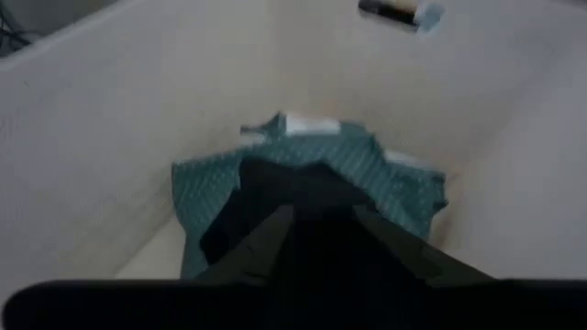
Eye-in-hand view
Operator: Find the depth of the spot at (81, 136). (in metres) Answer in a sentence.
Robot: From the lens, the spot at (81, 136) is about 0.214 m away.
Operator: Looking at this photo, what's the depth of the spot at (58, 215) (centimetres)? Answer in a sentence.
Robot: The z-distance from the camera to the spot at (58, 215) is 22.2 cm.
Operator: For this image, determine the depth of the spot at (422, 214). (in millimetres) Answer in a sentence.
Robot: The camera sees the spot at (422, 214) at a depth of 258 mm.
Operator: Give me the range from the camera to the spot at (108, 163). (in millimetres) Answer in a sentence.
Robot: The camera sees the spot at (108, 163) at a depth of 241 mm.
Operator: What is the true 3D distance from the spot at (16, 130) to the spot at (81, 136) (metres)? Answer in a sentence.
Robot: A string stretched from the spot at (16, 130) to the spot at (81, 136) would measure 0.037 m.
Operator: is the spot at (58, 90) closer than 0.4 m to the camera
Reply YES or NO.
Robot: YES
